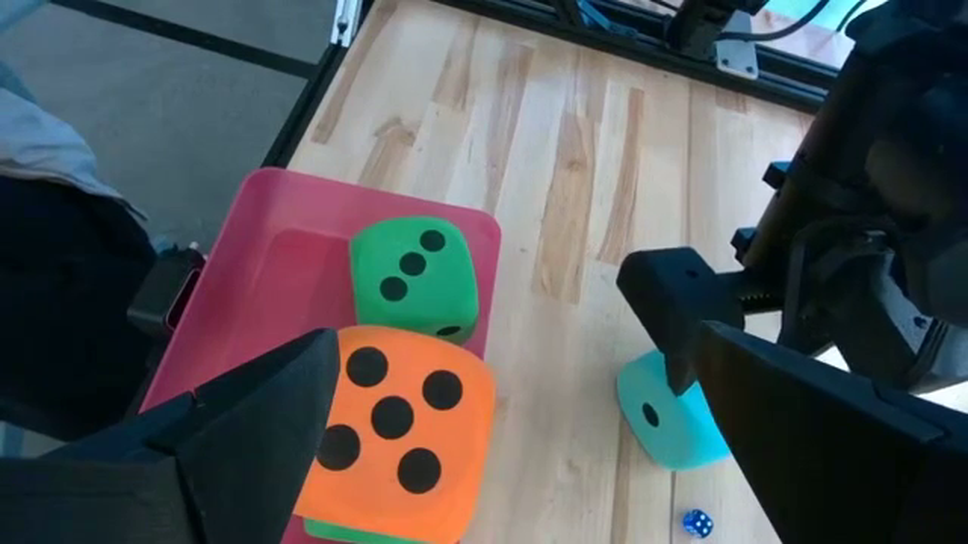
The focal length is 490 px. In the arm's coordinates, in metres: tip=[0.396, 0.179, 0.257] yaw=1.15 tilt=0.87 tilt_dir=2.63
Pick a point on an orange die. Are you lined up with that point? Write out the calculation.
Orange die: pixel (390, 485)
Going straight down, the gripper lands at: (478, 440)
Gap right in the image ~ -0.033 m
Gap up in the image ~ -0.018 m
Image right, in the arm's axes = (cos(yaw), sin(yaw)) = (cos(1.15), sin(1.15)) = (0.408, 0.913)
Image up, in the arm's axes = (-sin(yaw), cos(yaw)) = (-0.913, 0.408)
Move = gap right * image right + gap up * image up = -0.033 * (0.408, 0.913) + (-0.018) * (-0.913, 0.408) = (0.003, -0.037) m
New position = tip + move = (0.396, 0.179) + (0.003, -0.037) = (0.399, 0.142) m
Distance to move = sqrt(0.003**2 + (-0.037)**2) = 0.037 m
Lined up (within 0.02 m)? 0.037 >= 0.02, so no
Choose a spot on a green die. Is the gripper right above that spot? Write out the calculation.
Green die: pixel (412, 265)
Going straight down, the gripper lands at: (478, 440)
Gap right in the image ~ -0.037 m
Gap up in the image ~ 0.119 m
Image right, in the arm's axes = (cos(yaw), sin(yaw)) = (cos(1.15), sin(1.15)) = (0.408, 0.913)
Image up, in the arm's axes = (-sin(yaw), cos(yaw)) = (-0.913, 0.408)
Move = gap right * image right + gap up * image up = -0.037 * (0.408, 0.913) + 0.119 * (-0.913, 0.408) = (-0.124, 0.015) m
New position = tip + move = (0.396, 0.179) + (-0.124, 0.015) = (0.272, 0.194) m
Distance to move = sqrt((-0.124)**2 + 0.015**2) = 0.125 m
Lined up (within 0.02 m)? 0.125 >= 0.02, so no
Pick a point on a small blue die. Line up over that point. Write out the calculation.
Small blue die: pixel (693, 520)
Going straight down, the gripper lands at: (478, 440)
Gap right in the image ~ 0.171 m
Gap up in the image ~ -0.022 m
Image right, in the arm's axes = (cos(yaw), sin(yaw)) = (cos(1.15), sin(1.15)) = (0.408, 0.913)
Image up, in the arm's axes = (-sin(yaw), cos(yaw)) = (-0.913, 0.408)
Move = gap right * image right + gap up * image up = 0.171 * (0.408, 0.913) + (-0.022) * (-0.913, 0.408) = (0.090, 0.147) m
New position = tip + move = (0.396, 0.179) + (0.090, 0.147) = (0.486, 0.326) m
Distance to move = sqrt(0.090**2 + 0.147**2) = 0.172 m
Lined up before the move (within 0.02 m)? 0.172 >= 0.02, so no
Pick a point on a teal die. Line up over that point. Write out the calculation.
Teal die: pixel (670, 420)
Going straight down, the gripper lands at: (478, 440)
Gap right in the image ~ 0.136 m
Gap up in the image ~ 0.034 m
Image right, in the arm's axes = (cos(yaw), sin(yaw)) = (cos(1.15), sin(1.15)) = (0.408, 0.913)
Image up, in the arm's axes = (-sin(yaw), cos(yaw)) = (-0.913, 0.408)
Move = gap right * image right + gap up * image up = 0.136 * (0.408, 0.913) + 0.034 * (-0.913, 0.408) = (0.024, 0.138) m
New position = tip + move = (0.396, 0.179) + (0.024, 0.138) = (0.420, 0.317) m
Distance to move = sqrt(0.024**2 + 0.138**2) = 0.140 m
Lined up before the move (within 0.02 m)? 0.140 >= 0.02, so no
